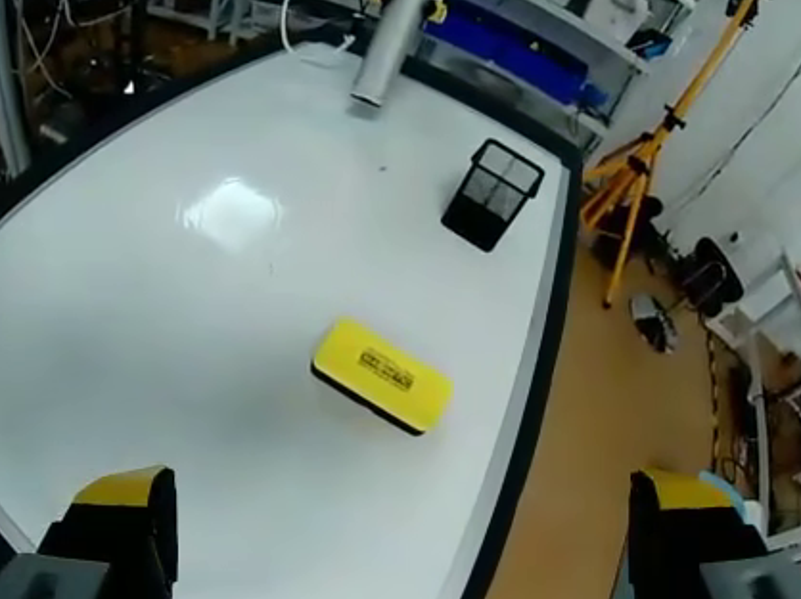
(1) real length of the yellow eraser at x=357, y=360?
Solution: It measures roughly 4.2 inches.
